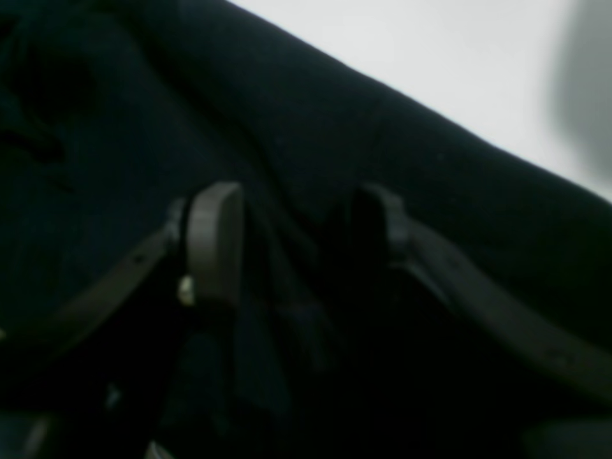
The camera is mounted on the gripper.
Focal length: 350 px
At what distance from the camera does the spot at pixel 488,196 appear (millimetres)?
121 millimetres
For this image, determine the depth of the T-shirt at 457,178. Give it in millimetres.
123 millimetres
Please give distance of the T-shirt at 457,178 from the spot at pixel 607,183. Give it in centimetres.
5.5 centimetres
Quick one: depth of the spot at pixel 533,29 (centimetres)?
12.9 centimetres
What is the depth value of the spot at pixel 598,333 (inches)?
4.6 inches
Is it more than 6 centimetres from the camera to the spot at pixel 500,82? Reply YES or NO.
YES
